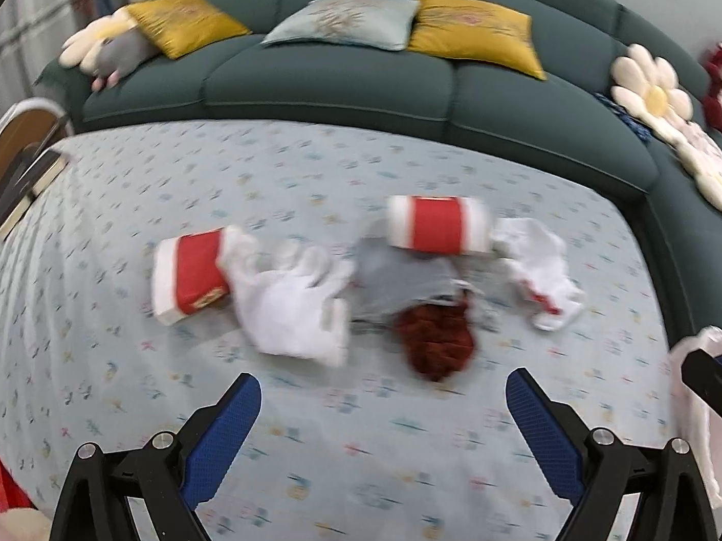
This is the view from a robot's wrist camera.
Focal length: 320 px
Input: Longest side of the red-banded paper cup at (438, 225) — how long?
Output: 0.092 m
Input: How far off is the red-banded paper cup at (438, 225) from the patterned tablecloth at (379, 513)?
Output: 0.230 m
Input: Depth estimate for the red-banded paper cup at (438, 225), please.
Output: 0.263 m
